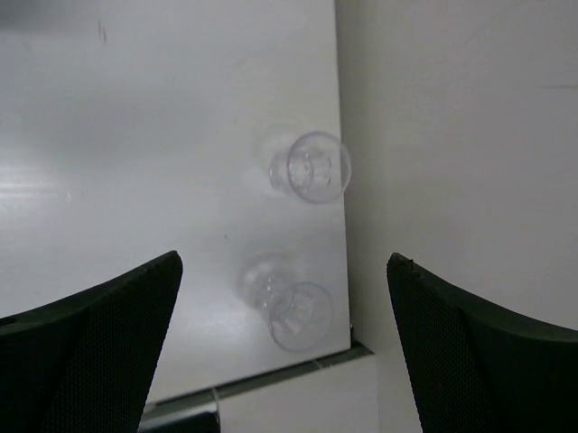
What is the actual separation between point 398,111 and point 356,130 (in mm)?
63

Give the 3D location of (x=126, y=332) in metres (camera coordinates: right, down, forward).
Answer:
(-0.050, 0.035, 0.103)

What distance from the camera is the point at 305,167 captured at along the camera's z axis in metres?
0.377

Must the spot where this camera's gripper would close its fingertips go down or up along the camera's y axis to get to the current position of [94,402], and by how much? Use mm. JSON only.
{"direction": "down", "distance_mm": 28}

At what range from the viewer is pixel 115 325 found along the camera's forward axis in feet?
0.314

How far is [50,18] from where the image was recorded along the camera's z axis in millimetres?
275

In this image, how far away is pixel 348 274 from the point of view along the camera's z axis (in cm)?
43.1

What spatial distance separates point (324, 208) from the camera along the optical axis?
1.278ft

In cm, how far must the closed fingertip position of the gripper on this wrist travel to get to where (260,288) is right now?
22.5

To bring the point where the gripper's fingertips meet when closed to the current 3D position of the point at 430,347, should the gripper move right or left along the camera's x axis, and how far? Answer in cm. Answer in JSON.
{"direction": "right", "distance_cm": 4.4}

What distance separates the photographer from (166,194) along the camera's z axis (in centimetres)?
32.1

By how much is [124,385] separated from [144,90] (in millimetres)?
273

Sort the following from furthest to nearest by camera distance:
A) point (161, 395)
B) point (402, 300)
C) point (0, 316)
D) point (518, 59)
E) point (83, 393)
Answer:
1. point (161, 395)
2. point (0, 316)
3. point (518, 59)
4. point (402, 300)
5. point (83, 393)

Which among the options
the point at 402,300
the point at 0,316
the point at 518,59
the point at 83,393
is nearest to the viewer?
the point at 83,393

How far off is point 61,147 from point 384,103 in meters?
0.299

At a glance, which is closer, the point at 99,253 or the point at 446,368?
the point at 446,368

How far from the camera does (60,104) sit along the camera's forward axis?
0.923 ft

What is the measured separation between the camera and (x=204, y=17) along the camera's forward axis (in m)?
0.326

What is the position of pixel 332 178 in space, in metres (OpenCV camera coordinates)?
(0.039, -0.039, 0.391)

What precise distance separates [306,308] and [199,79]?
0.256m

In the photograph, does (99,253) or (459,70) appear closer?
(459,70)

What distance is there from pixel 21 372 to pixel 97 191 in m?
0.267

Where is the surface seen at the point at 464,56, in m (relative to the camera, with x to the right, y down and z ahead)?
(0.131, -0.123, 0.274)

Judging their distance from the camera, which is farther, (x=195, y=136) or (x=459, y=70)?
(x=195, y=136)

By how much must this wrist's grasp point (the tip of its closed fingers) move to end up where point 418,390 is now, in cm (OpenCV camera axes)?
(4.4, 3.6, -4.0)

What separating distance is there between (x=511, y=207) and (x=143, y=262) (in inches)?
11.91

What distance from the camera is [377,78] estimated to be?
37.2 centimetres
